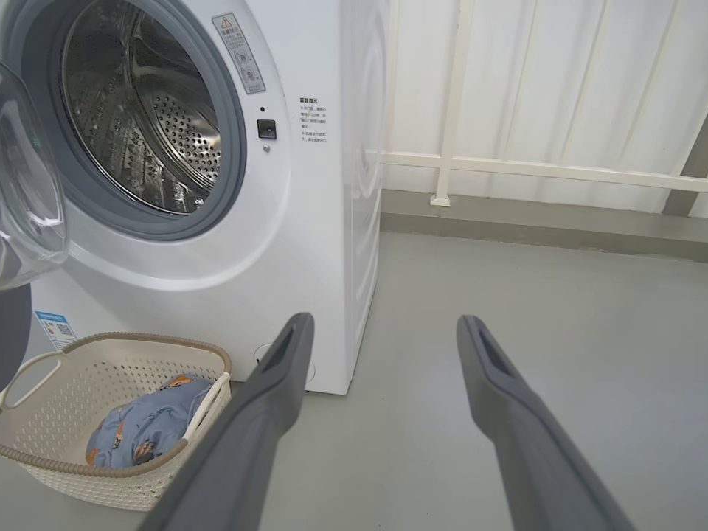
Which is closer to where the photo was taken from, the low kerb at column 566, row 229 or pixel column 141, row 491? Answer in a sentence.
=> Looking at the low kerb at column 566, row 229 and pixel column 141, row 491, the camera sits closer to pixel column 141, row 491.
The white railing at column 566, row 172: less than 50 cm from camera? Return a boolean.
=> False
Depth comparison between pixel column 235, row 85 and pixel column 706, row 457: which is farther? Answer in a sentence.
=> Comparing how far pixel column 235, row 85 and pixel column 706, row 457 are from the camera, the farther is pixel column 706, row 457.
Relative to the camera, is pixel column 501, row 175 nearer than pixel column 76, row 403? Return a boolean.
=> False
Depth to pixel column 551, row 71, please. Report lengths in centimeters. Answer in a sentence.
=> Seen from the camera, pixel column 551, row 71 lies at a depth of 105.4 cm.
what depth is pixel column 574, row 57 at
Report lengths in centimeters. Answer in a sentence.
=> The distance between the lens and pixel column 574, row 57 is 102.2 cm.
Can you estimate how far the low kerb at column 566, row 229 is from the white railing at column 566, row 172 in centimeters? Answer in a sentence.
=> The Euclidean distance from the white railing at column 566, row 172 to the low kerb at column 566, row 229 measures 18.1 cm.
